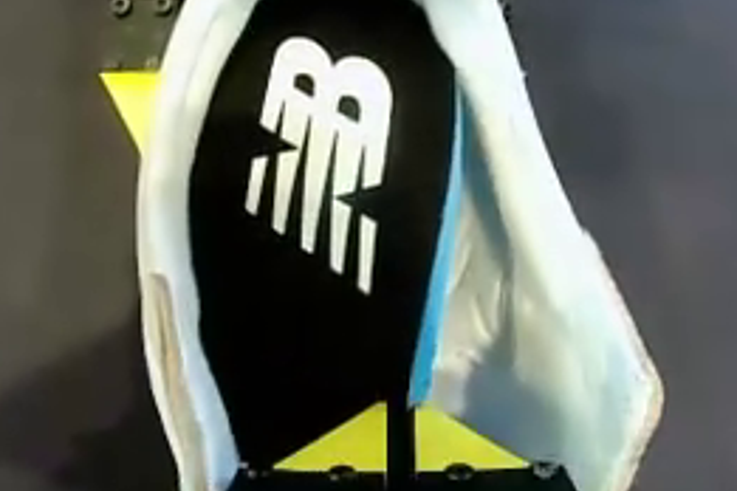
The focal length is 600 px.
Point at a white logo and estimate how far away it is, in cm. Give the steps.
Location: (331, 119)
Endpoints: (307, 251), (329, 58)
Size in pixels = sqrt((329 - 307)^2 + (251 - 58)^2) = 194 px
Actual size: about 4.0 cm
Depth = focal length * actual size / size in pixels = 600 * 4.0 / 194 = 12.4 cm
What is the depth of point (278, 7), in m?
0.121
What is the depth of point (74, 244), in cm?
17.7
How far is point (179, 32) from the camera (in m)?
0.112
